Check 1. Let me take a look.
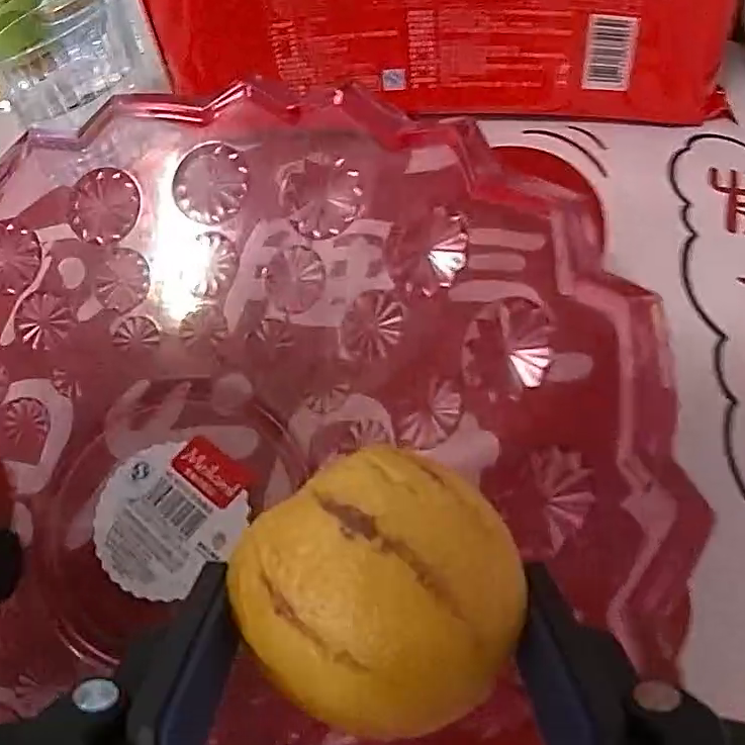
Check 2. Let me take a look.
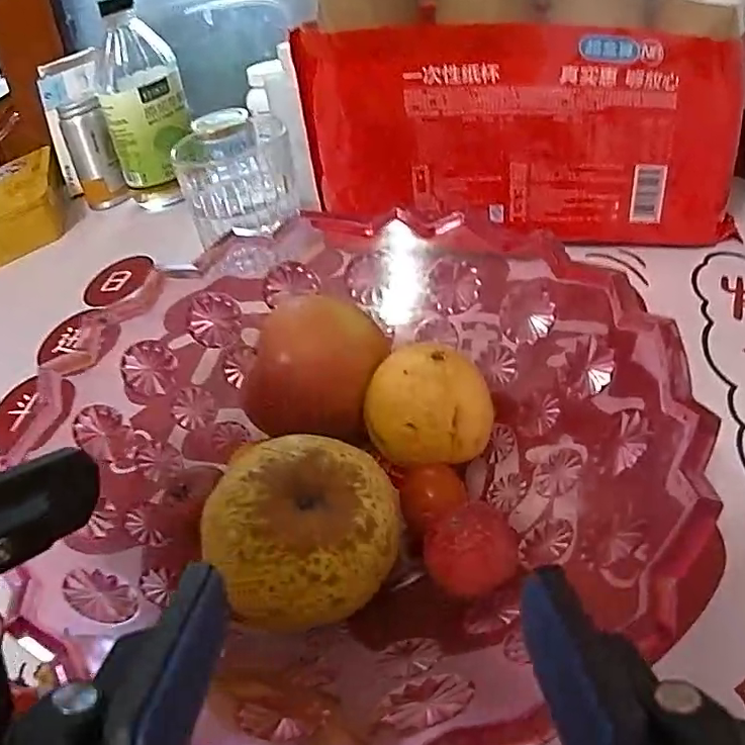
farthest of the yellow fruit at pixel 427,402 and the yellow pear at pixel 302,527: the yellow fruit
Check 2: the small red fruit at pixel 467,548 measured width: 0.032 meters
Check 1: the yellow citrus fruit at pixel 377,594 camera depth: 0.090 meters
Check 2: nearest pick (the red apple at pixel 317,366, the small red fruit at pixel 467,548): the small red fruit
